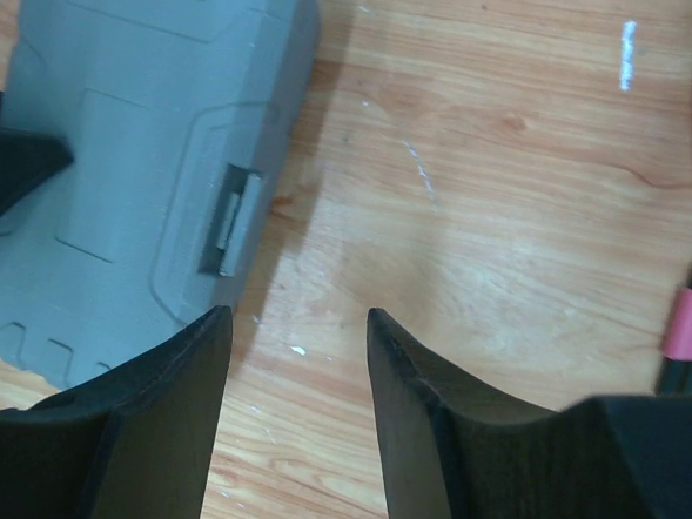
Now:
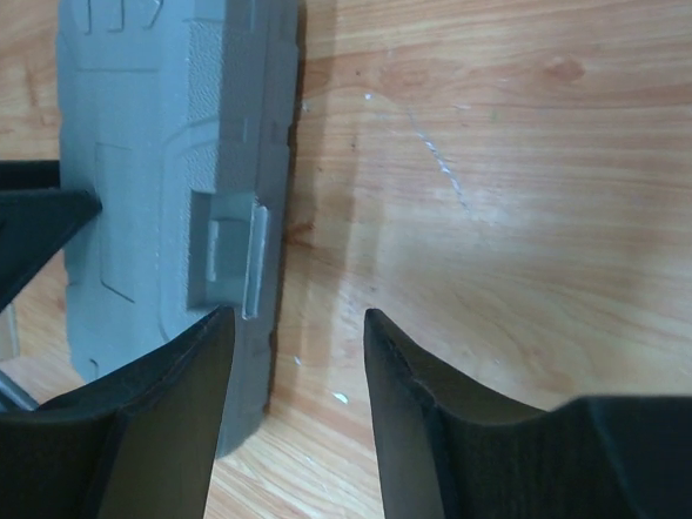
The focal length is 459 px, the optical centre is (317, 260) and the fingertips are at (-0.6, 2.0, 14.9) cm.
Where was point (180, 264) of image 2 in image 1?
[198, 229]
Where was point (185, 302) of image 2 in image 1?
[196, 266]
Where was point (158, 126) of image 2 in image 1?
[193, 94]
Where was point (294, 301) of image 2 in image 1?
[261, 265]
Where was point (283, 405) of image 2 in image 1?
[235, 362]
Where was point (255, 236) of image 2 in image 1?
[245, 204]
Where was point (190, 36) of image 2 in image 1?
[260, 26]
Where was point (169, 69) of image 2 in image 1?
[224, 46]
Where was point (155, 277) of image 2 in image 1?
[155, 239]
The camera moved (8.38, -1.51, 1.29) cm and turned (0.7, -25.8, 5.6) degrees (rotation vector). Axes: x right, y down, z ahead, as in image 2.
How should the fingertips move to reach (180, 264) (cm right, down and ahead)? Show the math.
Match in image 1: (198, 229)
Lens distortion: small
Without the rotation = (198, 229) rotated by (-0.7, 25.8, -5.6) degrees = (406, 237)
Parallax in x = 406 - 180 = 226 px
Pixels from centre = 406 - 317 = 89 px
Depth = (focal length * move right - pixels from centre * move ahead) / parallax = (459 * 8.38 - 89 * 1.29) / 226 = (3846.42 - 114.81) / 226 = 3731.61 / 226 = 16.5 cm
Right of the camera = (x - centre x) * depth / focal length = (180 - 317) * 16.5 / 459 = -4.9 cm
Down from the camera = (y - centre y) * depth / focal length = (264 - 260) * 16.5 / 459 = 0.1 cm
Offset = (right, down, depth) - fingertips = (-4.9, 0.1, 16.5) - (-0.6, 2.0, 14.9) = (-4.3, -1.9, 1.6) cm
If I closed now, would that point be between the fingertips? no
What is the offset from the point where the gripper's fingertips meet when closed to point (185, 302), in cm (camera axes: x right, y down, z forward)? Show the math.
Match in image 1: (196, 266)
Lens distortion: small
Without the rotation = (196, 266) rotated by (-0.7, 25.8, -5.6) degrees = (408, 273)
Parallax in x = 408 - 185 = 223 px
Pixels from centre = 408 - 317 = 91 px
Depth = (focal length * move right - pixels from centre * move ahead) / parallax = (459 * 8.38 - 91 * 1.29) / 223 = (3846.42 - 117.39) / 223 = 3729.03 / 223 = 16.7 cm
Right of the camera = (x - centre x) * depth / focal length = (185 - 317) * 16.7 / 459 = -4.8 cm
Down from the camera = (y - centre y) * depth / focal length = (302 - 260) * 16.7 / 459 = 1.5 cm
Offset = (right, down, depth) - fingertips = (-4.8, 1.5, 16.7) - (-0.6, 2.0, 14.9) = (-4.2, -0.5, 1.8) cm
If I closed now, would that point be between the fingertips? maybe
